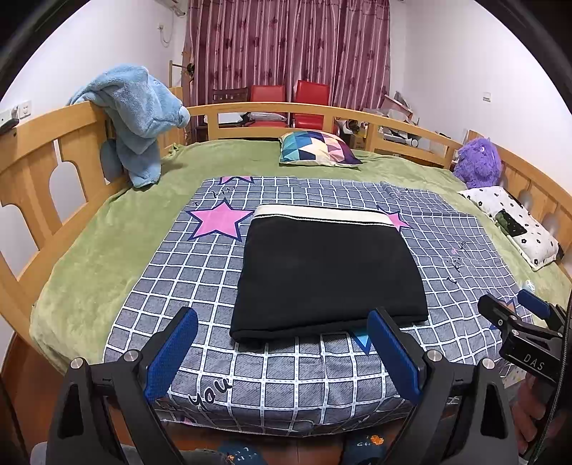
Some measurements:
Report the depth value at point (285, 76). (in inches) -> 73.1 inches
Report the depth value at the black pants @ (329, 272). (in inches) -> 13.9 inches
Report the depth value at the patterned pillow @ (318, 148). (in inches) -> 35.3 inches
Report the depth value at the blue plush blanket @ (139, 111). (in inches) -> 19.6 inches
Report the depth value at the grey checked blanket @ (200, 272). (in inches) -> 15.4 inches
Report the depth value at point (297, 62). (in inches) -> 69.5 inches
